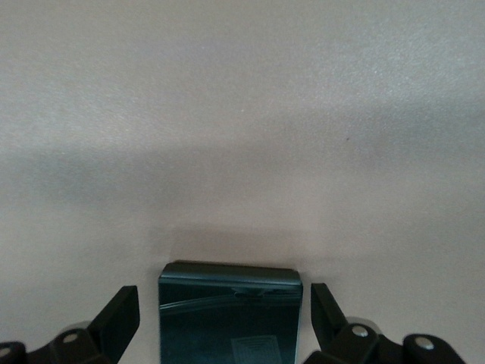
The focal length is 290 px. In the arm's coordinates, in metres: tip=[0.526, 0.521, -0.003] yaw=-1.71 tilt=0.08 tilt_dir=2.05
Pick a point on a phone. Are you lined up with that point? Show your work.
Phone: at (230, 315)
Where the gripper would land: (225, 290)
Gap right in the picture ~ 0.006 m
Gap up in the picture ~ -0.003 m
Picture right, in the arm's axes = (cos(yaw), sin(yaw)) = (cos(-1.71), sin(-1.71)) = (-0.139, -0.990)
Picture up, in the arm's axes = (-sin(yaw), cos(yaw)) = (0.990, -0.139)
Move = gap right * picture right + gap up * picture up = 0.006 * (-0.139, -0.990) + (-0.003) * (0.990, -0.139) = (-0.004, -0.006) m
Goal = tip + move = (0.526, 0.521) + (-0.004, -0.006) = (0.522, 0.515) m
Length of the move = sqrt((-0.004)**2 + (-0.006)**2) = 0.007 m
Lined up (within 0.02 m)? 0.007 < 0.02, so yes
